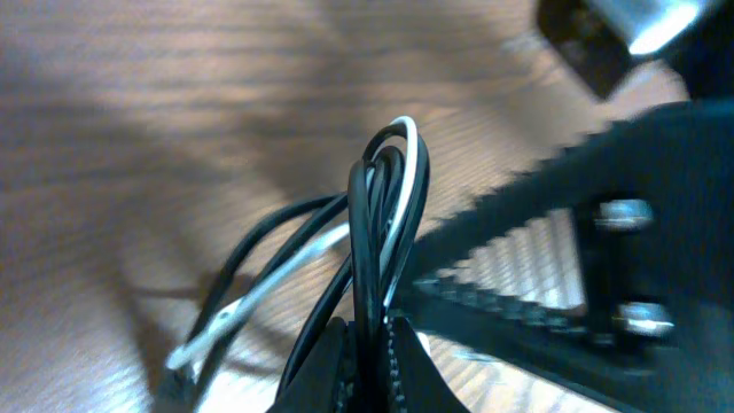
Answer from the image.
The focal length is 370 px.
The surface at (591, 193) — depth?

Approx. 77 millimeters.

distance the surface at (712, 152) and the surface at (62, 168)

Approx. 188 millimeters.

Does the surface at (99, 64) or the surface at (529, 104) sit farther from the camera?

The surface at (529, 104).

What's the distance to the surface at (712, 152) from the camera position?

Approx. 65 millimeters.

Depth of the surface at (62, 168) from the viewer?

Approx. 136 millimeters.

